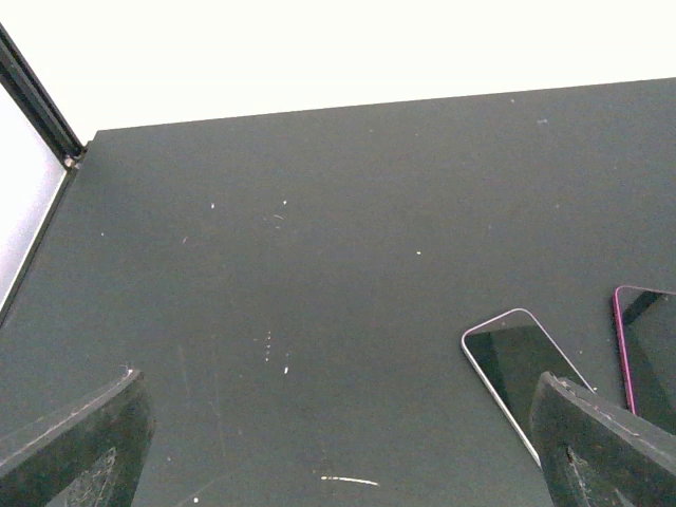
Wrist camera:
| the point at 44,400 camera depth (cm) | 35.4 |
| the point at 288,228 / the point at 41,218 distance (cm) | 35.2 |
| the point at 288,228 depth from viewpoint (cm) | 45.9 |
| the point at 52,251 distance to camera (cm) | 45.8 |
